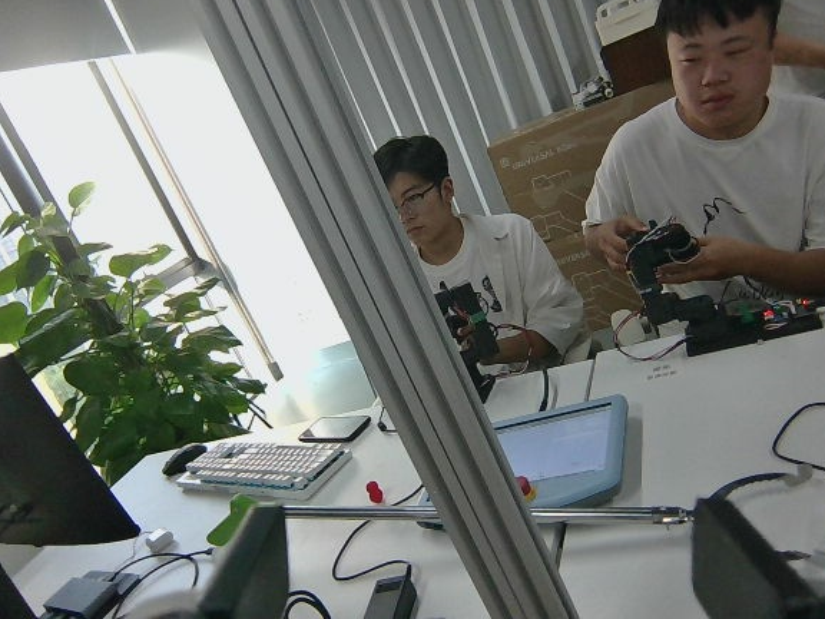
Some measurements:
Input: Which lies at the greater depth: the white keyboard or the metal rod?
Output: The white keyboard
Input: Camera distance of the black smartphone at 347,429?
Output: 1.319 m
